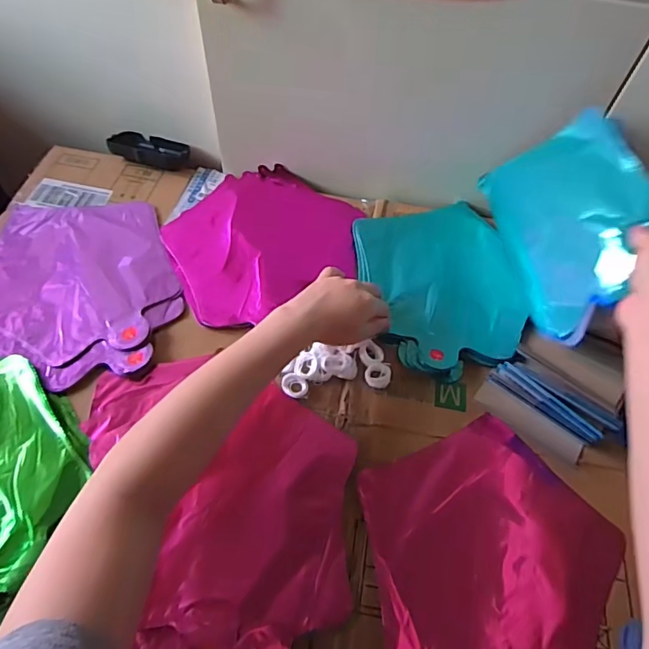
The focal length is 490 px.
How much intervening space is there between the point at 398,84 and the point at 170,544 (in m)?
0.595

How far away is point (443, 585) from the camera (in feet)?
1.419

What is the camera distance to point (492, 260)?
611 mm

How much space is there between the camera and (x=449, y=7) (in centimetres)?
58.4

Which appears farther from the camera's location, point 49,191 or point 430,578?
point 49,191

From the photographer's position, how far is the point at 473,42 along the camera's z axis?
59.9 cm

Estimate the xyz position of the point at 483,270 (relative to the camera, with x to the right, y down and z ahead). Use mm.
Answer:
(196, -66, 602)

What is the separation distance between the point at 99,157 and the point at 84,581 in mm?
586

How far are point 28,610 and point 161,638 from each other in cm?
14.0

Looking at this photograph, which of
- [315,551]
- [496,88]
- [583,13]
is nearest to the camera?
[315,551]

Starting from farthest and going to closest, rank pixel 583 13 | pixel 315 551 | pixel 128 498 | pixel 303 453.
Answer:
pixel 583 13 > pixel 303 453 > pixel 315 551 > pixel 128 498

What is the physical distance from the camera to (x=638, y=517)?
0.358 meters

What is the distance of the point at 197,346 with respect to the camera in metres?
0.539

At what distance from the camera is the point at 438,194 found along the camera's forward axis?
68.6 centimetres

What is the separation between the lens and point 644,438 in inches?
14.57

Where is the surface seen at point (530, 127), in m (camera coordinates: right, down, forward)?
(0.264, -0.252, 0.621)

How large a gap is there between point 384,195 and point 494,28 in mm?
236

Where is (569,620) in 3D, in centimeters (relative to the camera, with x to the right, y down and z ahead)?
(21.8, 26.3, 43.1)

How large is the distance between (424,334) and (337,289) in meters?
0.130

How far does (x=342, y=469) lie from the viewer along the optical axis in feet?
1.550

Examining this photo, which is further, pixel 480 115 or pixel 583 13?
pixel 480 115

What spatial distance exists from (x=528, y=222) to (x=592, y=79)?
17.9 centimetres

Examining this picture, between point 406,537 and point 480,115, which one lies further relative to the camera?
point 480,115
